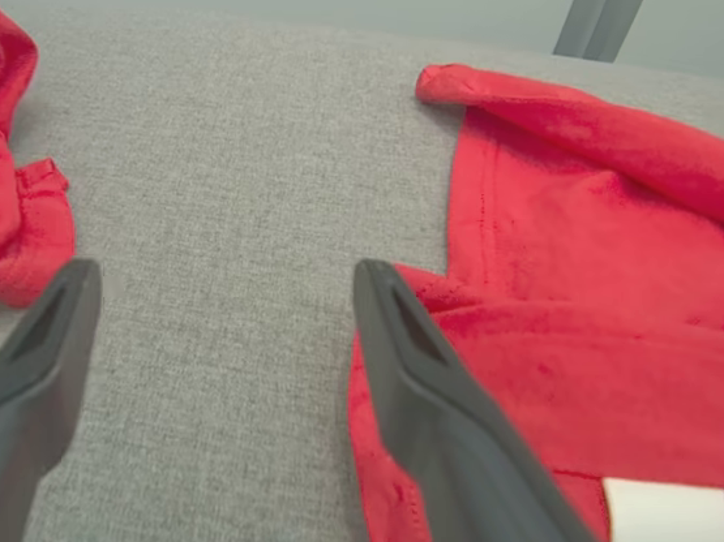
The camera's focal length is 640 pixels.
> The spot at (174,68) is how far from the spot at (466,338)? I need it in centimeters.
21.6 cm.
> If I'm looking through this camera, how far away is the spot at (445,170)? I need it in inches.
10.9 in.
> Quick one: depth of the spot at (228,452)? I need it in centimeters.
16.7 cm.
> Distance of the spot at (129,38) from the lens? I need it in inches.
13.2 in.
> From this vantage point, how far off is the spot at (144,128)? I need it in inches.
10.4 in.
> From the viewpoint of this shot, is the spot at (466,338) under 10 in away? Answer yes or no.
Yes.
